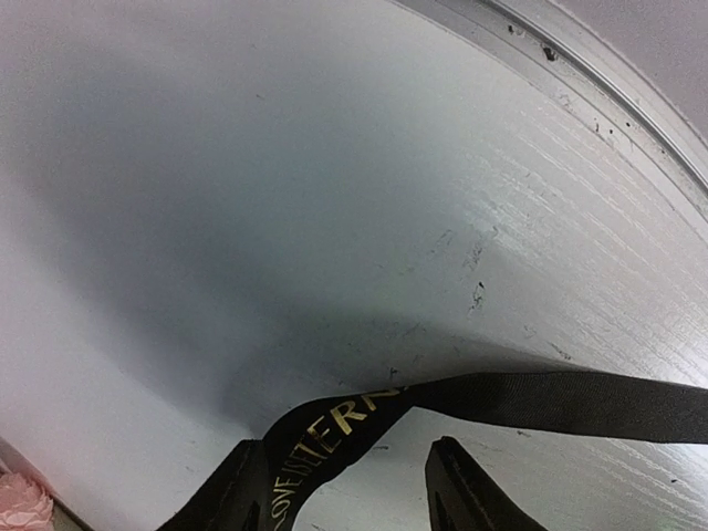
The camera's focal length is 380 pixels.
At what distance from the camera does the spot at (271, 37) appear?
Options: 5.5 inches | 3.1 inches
3.1 inches

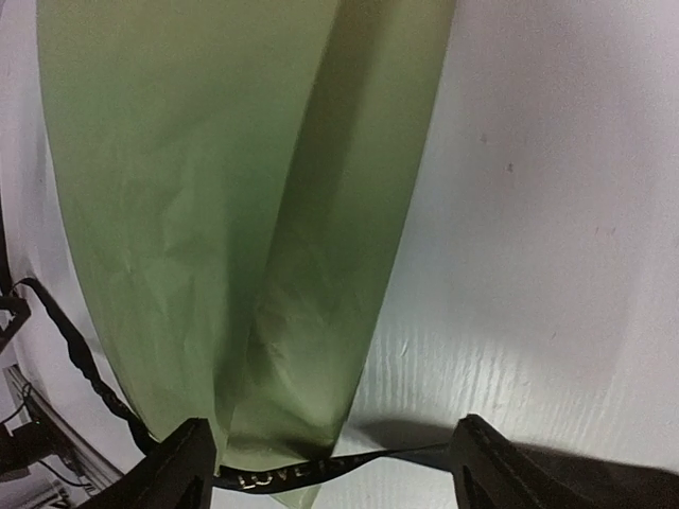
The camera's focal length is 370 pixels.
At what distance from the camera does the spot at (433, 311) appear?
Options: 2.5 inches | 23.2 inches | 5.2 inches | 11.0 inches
5.2 inches

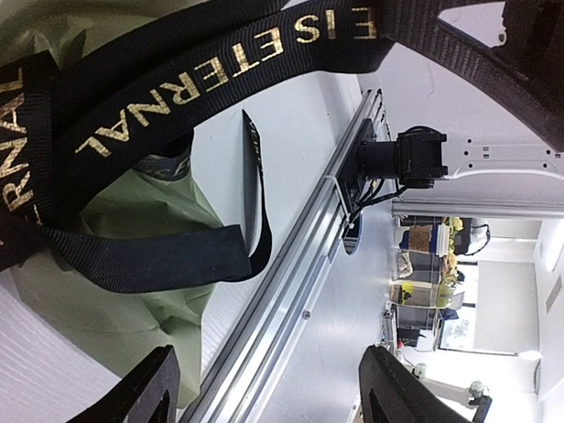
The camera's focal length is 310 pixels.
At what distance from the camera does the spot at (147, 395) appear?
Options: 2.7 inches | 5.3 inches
2.7 inches

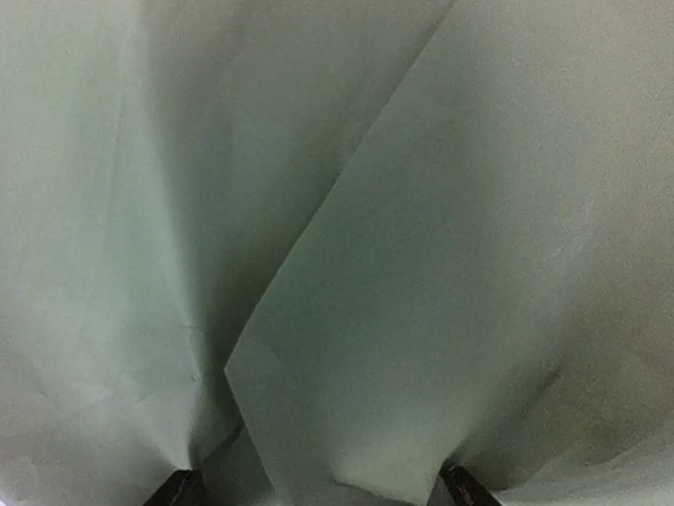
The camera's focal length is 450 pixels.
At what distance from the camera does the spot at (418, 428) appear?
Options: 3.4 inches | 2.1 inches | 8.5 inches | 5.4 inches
3.4 inches

